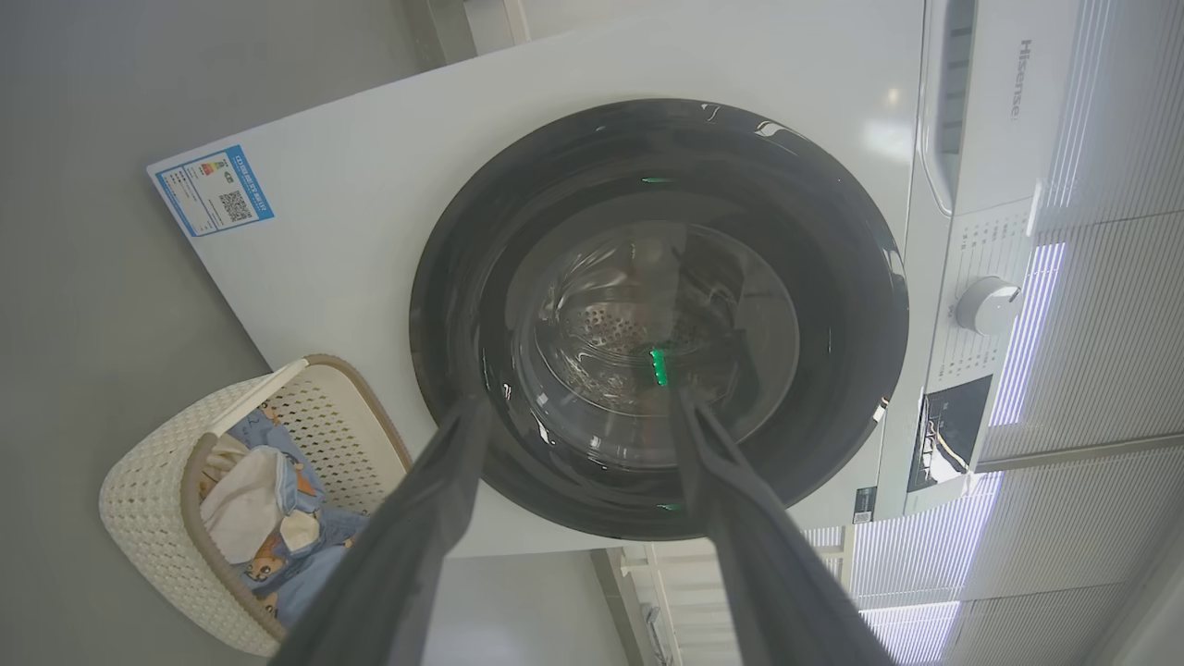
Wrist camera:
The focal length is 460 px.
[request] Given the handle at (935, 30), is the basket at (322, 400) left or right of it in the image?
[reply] Left
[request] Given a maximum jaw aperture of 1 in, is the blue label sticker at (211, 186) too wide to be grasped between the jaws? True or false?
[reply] True
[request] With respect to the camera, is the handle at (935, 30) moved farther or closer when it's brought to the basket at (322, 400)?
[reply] Farther
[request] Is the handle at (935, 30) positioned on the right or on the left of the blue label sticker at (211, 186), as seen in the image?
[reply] Right
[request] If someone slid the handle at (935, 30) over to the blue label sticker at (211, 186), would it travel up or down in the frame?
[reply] Down
